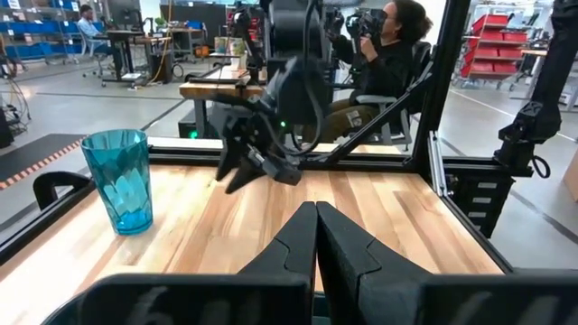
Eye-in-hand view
(1) I'm trying to figure out if pixel (124, 76) or pixel (426, 101) is closer to the camera. Which?
Solution: pixel (426, 101)
(2) Pixel (95, 34): less than 300 cm from camera? Return a boolean.
Solution: false
(3) Which is nearest the camera out of pixel (191, 247) and pixel (492, 168)?
Solution: pixel (191, 247)
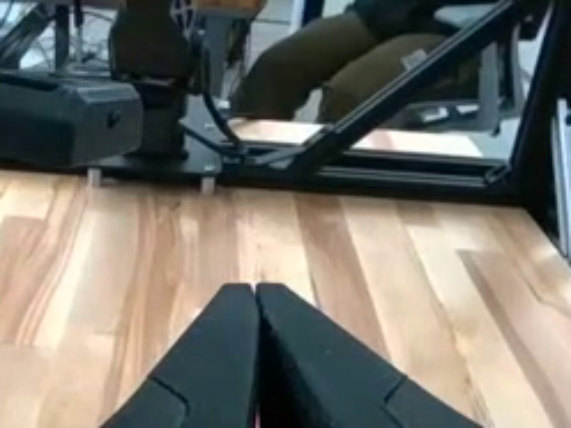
(4) I'm trying to figure out if pixel (65, 88) or pixel (288, 385) is closer to the camera. Which?
Solution: pixel (288, 385)
(5) Pixel (81, 249): less than 30 cm from camera? Return a boolean.
Solution: false
(6) Which is nearest the camera out of pixel (26, 318) and pixel (183, 419)?
Solution: pixel (183, 419)
